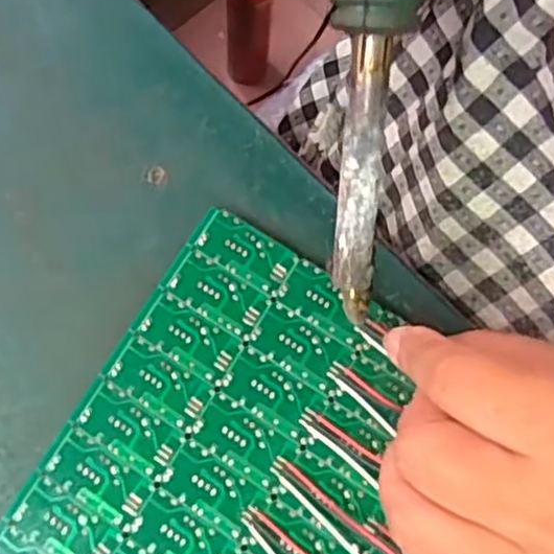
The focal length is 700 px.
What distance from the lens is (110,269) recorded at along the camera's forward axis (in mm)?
277

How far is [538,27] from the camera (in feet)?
0.716

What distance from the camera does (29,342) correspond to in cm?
27.1

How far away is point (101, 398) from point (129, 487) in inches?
1.25

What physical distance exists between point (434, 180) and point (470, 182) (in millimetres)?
14

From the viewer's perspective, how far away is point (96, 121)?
289 mm

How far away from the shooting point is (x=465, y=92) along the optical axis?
24.2cm

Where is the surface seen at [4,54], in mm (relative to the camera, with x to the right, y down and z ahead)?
(-120, -98, 290)

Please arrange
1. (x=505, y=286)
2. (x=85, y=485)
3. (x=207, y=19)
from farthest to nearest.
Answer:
(x=207, y=19), (x=505, y=286), (x=85, y=485)

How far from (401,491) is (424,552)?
17mm

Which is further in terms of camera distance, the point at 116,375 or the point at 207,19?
the point at 207,19

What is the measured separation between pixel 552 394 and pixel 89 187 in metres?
0.183

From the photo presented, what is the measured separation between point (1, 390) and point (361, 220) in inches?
5.97

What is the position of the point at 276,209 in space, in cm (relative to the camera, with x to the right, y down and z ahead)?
(-0.1, -2.8, 28.6)

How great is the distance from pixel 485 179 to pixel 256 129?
0.093m

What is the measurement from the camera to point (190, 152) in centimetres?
28.8

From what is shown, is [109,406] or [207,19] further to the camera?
[207,19]

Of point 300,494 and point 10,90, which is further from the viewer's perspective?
point 10,90

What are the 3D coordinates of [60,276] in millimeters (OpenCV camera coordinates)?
(-87, 0, 275)

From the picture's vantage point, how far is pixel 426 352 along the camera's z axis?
0.227 m

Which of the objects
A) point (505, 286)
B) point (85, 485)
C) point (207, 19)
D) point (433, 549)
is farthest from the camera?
point (207, 19)

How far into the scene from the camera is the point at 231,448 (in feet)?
0.842

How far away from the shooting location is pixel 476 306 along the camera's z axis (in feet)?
0.959
